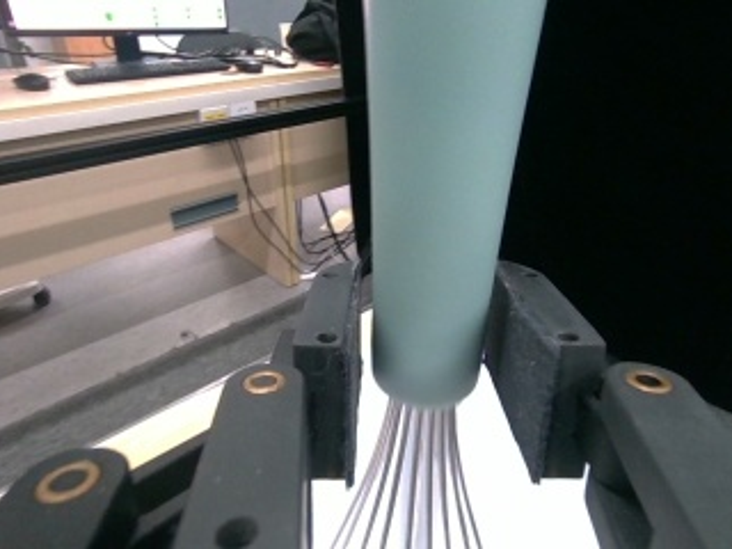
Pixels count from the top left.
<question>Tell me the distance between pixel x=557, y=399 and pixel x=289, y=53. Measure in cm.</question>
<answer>192</answer>
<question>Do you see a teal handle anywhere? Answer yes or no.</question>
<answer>Yes</answer>
